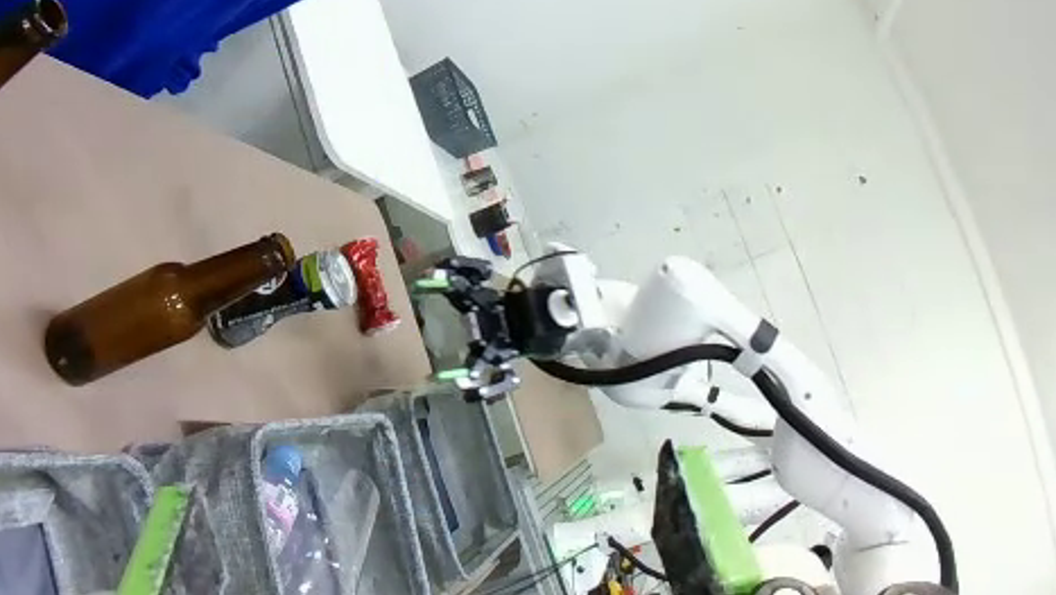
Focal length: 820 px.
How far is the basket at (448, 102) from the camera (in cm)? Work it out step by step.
Real span: about 26.8 cm
Edges: (434, 66), (470, 154)
Apparent span = sqrt((470 - 434)^2 + (154 - 66)^2) = 95 px
Distance from the camera = focal length * real span / apparent span = 820 * 26.8 / 95 = 231.3 cm
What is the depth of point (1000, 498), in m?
2.845
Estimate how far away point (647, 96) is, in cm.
356.4
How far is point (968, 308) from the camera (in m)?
2.982
